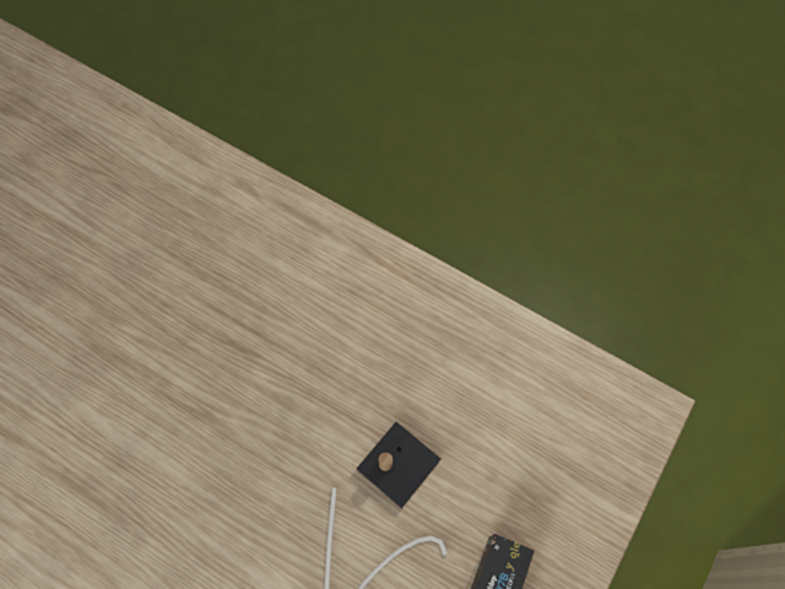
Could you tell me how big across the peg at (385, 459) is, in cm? 1.6 cm
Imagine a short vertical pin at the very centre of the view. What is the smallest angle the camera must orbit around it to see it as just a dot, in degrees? 22°
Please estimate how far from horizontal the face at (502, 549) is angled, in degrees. 0°
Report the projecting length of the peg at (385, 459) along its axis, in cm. 3.1 cm
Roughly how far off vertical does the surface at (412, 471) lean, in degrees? 90°
